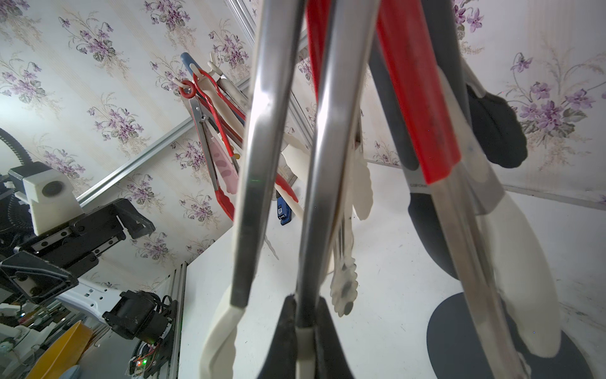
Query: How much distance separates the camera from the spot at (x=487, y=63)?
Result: 0.346 meters
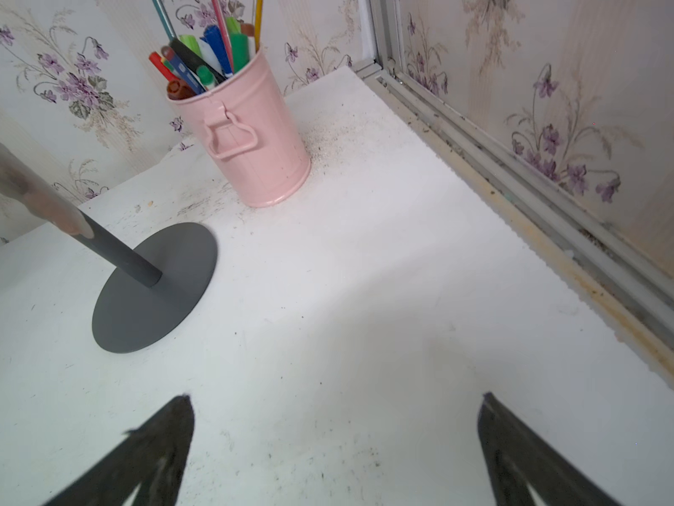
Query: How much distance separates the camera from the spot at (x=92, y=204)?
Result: 0.439 meters
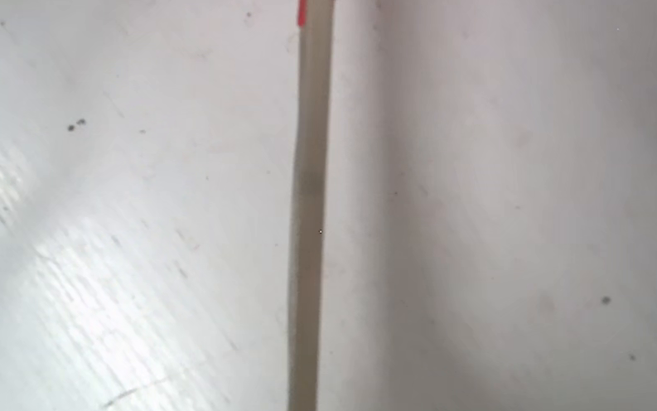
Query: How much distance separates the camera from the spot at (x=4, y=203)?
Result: 0.125 meters
